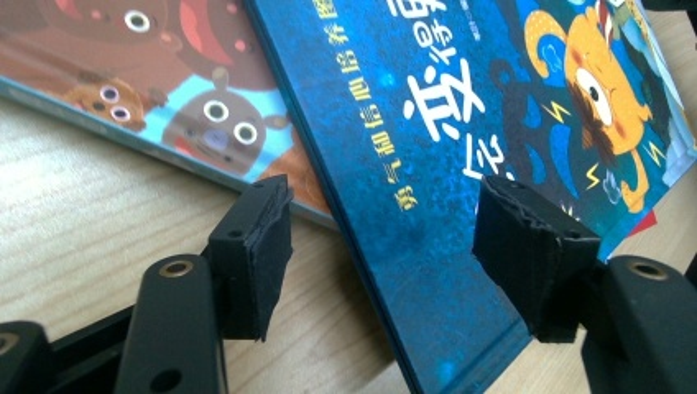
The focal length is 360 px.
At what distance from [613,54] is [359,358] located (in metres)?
0.24

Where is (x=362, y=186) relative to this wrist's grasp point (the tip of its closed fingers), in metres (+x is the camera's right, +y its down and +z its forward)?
(-0.005, -0.005, 0.002)

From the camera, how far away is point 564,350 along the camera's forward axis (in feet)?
0.61

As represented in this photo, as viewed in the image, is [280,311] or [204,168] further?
[280,311]

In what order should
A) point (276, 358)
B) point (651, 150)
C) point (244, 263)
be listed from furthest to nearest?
point (651, 150)
point (276, 358)
point (244, 263)

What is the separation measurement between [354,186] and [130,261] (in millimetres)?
67

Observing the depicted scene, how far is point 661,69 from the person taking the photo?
25.6cm

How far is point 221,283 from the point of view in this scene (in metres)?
0.07

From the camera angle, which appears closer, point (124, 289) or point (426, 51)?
point (124, 289)

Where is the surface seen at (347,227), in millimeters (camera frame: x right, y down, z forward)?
(0, 9, 111)

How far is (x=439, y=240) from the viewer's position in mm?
112

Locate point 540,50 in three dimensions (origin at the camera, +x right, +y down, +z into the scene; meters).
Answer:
(0.096, -0.074, 0.178)

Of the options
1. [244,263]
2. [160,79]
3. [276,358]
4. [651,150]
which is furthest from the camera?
[651,150]

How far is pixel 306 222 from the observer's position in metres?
0.13

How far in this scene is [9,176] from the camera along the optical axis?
0.09 metres

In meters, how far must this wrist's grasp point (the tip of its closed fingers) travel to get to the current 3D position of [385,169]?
0.01

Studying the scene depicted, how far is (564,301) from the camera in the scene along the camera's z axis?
0.07 meters

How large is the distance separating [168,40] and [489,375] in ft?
0.49

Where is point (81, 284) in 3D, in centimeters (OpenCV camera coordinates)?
(-7.0, 2.3, 9.2)

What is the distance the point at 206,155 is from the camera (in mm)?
95

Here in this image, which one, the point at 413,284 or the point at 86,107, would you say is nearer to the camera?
the point at 86,107

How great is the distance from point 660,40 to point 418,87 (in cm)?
38.0

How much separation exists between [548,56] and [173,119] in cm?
17.9

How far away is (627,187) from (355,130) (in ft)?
0.59

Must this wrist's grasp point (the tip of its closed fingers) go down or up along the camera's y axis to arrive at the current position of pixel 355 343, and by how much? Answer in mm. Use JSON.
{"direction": "down", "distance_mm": 51}

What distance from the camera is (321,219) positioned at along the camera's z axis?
111 mm

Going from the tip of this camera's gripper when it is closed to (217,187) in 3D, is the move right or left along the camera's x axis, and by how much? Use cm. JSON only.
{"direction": "left", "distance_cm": 5.2}
